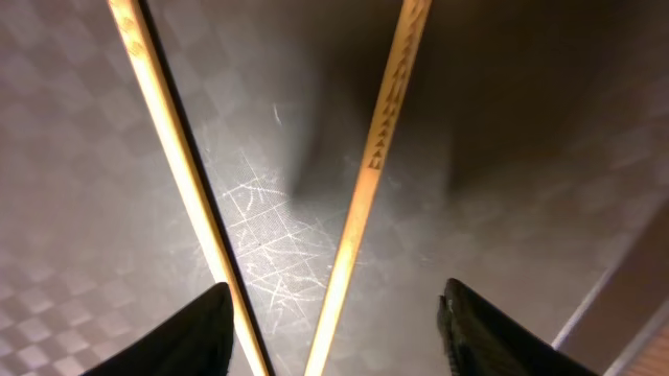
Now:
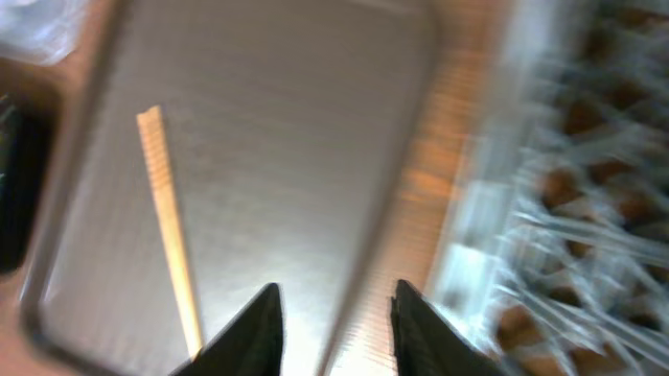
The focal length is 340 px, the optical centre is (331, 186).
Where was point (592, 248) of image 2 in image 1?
out of view
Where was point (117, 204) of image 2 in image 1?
[14, 105]
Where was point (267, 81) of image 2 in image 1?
out of view
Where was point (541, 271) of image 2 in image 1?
out of view
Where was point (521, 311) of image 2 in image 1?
out of view
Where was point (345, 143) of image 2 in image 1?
out of view
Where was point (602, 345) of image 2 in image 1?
out of view
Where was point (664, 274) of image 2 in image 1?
out of view
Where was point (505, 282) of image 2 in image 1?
out of view
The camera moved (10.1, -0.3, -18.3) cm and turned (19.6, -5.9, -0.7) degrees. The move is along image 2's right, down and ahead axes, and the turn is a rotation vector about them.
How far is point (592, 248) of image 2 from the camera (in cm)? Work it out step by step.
Same point in image 1: out of view, so can't triangulate
Depth by eye: about 24.9 cm
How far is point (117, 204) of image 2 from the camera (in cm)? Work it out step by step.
Same point in image 1: (14, 105)
Lens distortion: small
Without the rotation = (14, 105) rotated by (-19.6, 5.9, 0.7) degrees = (80, 221)
Disparity in x = 80 - 117 = -37 px
Pixels from centre = 80 - 331 = -251 px
Depth = (focal length * move right - pixels from centre * move ahead) / disparity = (340 * 10.1 - (-251) * (-18.3)) / (-37) = (3434 - 4593.3) / (-37) = -1159.3 / (-37) = 31.3 cm
